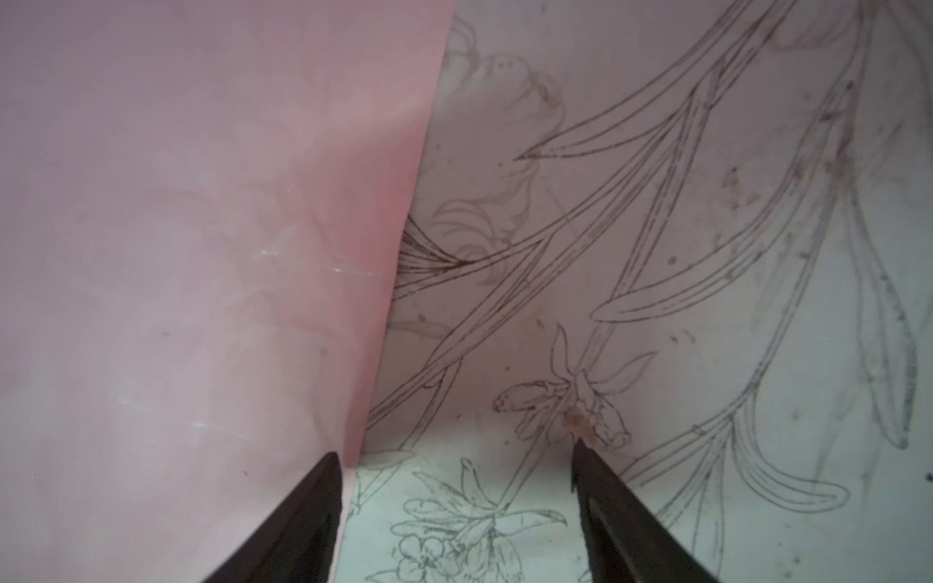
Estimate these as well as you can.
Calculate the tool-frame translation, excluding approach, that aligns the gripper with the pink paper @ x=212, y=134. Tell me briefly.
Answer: You'd move 6.3 cm to the left and 8.2 cm up.
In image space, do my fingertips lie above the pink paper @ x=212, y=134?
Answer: No.
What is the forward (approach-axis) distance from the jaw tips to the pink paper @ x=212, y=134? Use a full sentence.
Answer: The gripper's remaining advance to be level with the pink paper @ x=212, y=134 is 3.2 cm.
